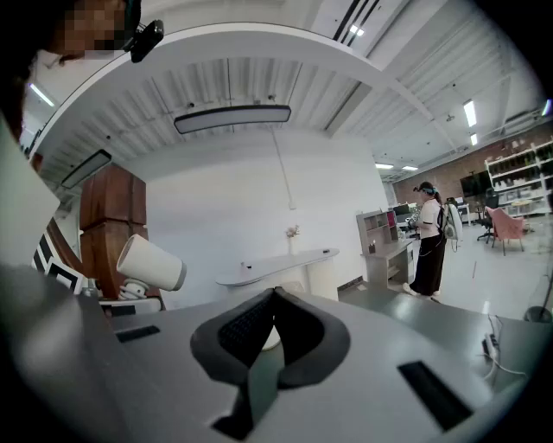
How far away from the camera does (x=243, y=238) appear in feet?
4.837

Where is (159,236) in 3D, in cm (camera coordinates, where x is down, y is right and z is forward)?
(16.5, -141.3, 126.7)

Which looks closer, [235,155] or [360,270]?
[235,155]

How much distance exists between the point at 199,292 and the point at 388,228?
2.899 meters

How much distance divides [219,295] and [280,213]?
123.0 centimetres

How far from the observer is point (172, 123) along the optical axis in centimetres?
109.1

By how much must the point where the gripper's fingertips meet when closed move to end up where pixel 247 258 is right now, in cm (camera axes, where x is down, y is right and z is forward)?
(35.4, -32.2, 135.2)

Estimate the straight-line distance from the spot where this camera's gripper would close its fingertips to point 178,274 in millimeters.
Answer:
198

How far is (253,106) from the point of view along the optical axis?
0.993 metres

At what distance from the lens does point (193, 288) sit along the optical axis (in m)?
1.288

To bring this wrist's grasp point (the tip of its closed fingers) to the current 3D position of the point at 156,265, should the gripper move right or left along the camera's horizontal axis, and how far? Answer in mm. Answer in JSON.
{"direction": "left", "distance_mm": 192}

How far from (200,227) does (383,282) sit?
2505mm

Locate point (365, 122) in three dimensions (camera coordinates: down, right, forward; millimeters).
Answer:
(-1779, 1588, 1693)

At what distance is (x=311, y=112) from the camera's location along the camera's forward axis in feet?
4.861

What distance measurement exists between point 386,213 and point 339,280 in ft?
4.526

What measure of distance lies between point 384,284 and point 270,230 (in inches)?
68.89

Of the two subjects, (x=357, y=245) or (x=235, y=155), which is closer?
(x=235, y=155)

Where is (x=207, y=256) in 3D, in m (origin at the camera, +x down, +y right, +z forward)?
(0.383, -0.781, 1.371)

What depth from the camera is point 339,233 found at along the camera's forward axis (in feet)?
5.654

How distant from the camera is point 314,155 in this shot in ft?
5.876

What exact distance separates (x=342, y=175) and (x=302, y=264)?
1.597m

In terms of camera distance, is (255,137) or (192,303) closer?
(192,303)

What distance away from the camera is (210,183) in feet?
4.797

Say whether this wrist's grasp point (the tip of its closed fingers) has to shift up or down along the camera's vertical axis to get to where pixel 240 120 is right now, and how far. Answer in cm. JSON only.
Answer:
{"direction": "up", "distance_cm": 108.4}

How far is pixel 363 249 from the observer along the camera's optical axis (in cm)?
174.2

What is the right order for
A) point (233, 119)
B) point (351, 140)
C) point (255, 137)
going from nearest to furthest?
point (233, 119), point (255, 137), point (351, 140)

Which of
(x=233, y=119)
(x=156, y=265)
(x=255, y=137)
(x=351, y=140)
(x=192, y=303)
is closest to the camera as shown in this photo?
(x=156, y=265)
